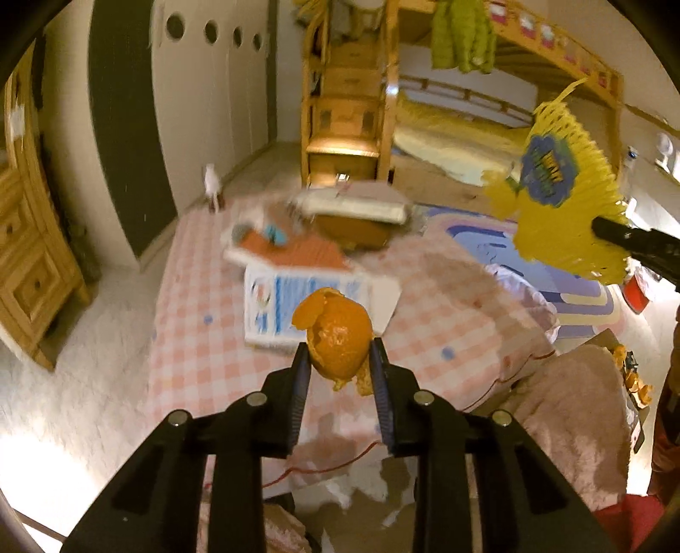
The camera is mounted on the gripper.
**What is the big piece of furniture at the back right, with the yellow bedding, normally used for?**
Sleeping

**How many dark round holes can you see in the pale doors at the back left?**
There are four dark round holes.

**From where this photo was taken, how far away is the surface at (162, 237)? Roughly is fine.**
1054 millimeters

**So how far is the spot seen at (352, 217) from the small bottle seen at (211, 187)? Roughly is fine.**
263 millimeters

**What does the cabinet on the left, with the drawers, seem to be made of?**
Wood

